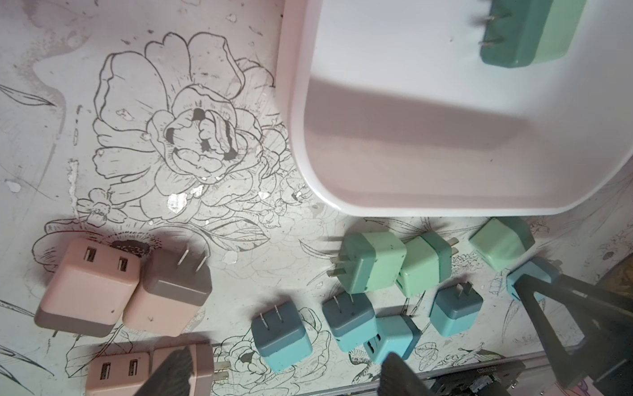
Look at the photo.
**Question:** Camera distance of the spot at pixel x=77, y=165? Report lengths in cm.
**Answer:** 14.8 centimetres.

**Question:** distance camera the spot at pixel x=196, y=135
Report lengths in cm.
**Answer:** 16.6 centimetres.

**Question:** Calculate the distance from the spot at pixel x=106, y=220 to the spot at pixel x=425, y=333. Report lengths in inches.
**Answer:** 14.4 inches.

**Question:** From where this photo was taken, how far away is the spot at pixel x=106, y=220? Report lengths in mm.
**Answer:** 167 millimetres.

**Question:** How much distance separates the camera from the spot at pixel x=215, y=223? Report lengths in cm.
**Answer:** 19.7 centimetres.

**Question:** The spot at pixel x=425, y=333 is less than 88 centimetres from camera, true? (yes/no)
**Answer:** Yes.

